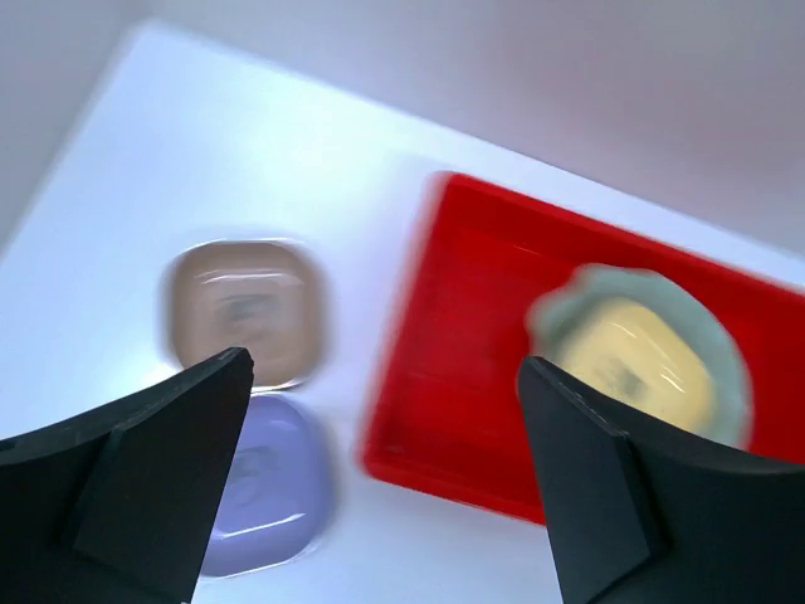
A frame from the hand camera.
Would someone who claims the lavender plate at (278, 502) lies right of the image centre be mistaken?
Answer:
yes
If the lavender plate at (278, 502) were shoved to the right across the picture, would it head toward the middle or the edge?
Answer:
the middle
